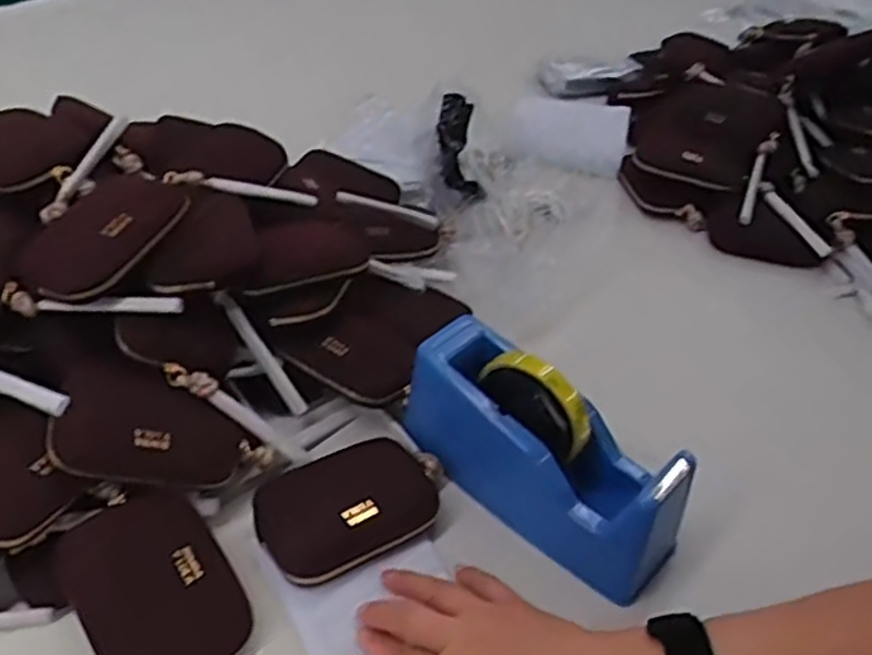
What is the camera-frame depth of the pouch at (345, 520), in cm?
50.8
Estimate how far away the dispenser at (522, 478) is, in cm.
51.4
